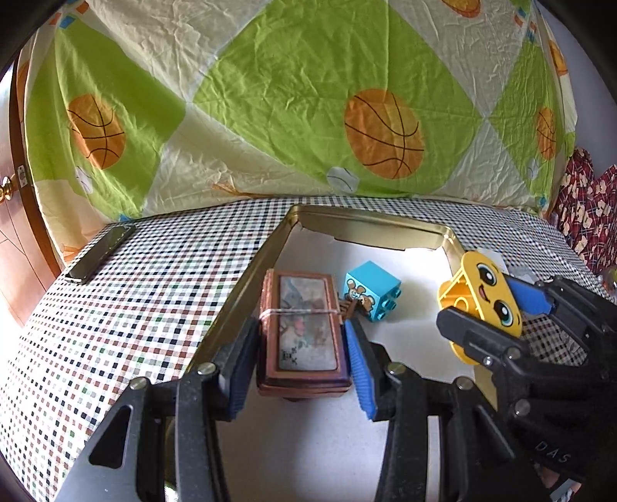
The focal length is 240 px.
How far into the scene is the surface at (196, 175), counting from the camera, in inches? Around 14.1 inches.
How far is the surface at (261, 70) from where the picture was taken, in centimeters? Close to 25.3 centimeters.
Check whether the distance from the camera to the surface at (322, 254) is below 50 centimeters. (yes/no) Yes
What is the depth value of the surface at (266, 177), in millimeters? About 390 millimeters.
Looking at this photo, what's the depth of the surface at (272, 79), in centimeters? Around 26.5 centimeters.
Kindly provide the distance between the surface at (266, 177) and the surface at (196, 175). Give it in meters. approx 0.123 meters
